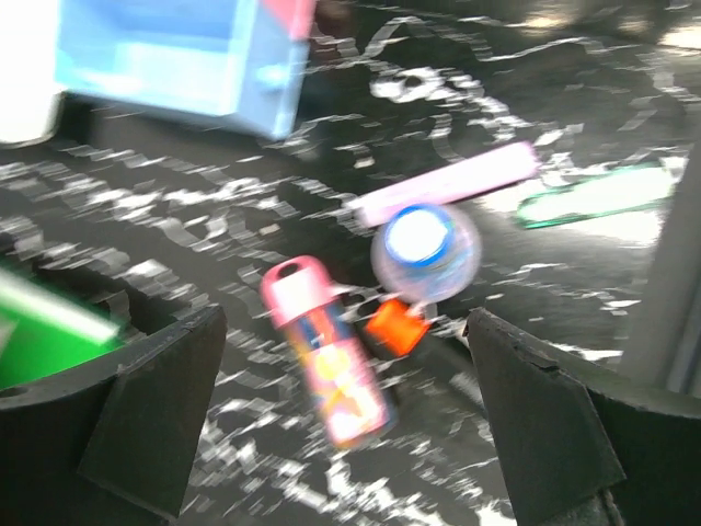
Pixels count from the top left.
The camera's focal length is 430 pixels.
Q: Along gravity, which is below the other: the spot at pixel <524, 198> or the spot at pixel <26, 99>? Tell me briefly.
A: It's the spot at pixel <524, 198>.
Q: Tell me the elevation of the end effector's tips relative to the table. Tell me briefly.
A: I'd estimate 0.163 meters.
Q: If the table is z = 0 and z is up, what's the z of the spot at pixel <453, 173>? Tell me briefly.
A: It's 0.017 meters up.
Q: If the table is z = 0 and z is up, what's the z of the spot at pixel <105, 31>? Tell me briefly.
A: It's 0.029 meters up.
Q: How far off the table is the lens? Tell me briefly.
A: The camera is at 0.306 meters.
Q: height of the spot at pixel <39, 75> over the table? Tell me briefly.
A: Its height is 0.032 meters.
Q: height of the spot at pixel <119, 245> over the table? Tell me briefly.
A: It's 0.000 meters up.
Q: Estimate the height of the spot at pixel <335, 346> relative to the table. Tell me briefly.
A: Its height is 0.035 meters.
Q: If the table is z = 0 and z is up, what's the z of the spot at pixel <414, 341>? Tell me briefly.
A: Its height is 0.017 meters.
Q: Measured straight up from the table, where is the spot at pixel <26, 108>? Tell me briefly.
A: It's 0.035 meters up.
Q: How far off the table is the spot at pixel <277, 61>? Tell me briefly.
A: It's 0.030 meters up.
